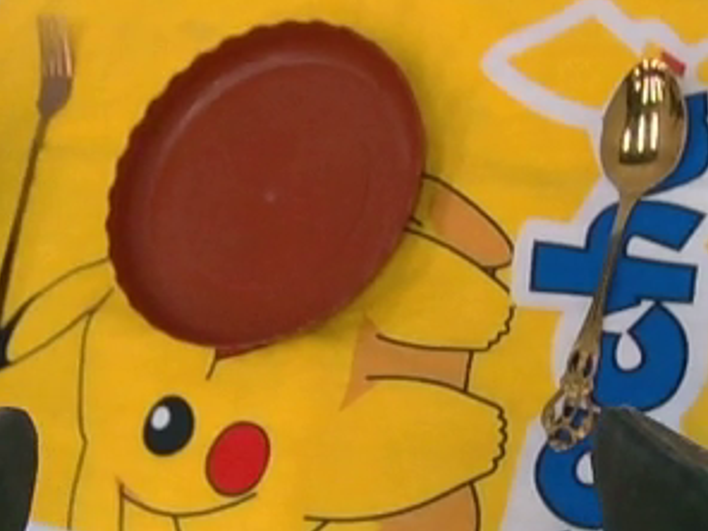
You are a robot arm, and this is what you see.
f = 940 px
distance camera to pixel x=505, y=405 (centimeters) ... 38.6
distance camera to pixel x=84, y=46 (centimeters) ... 56.7
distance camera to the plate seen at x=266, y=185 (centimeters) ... 47.3
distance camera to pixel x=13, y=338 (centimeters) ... 50.9
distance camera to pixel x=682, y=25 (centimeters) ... 41.5
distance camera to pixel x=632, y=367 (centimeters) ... 37.1
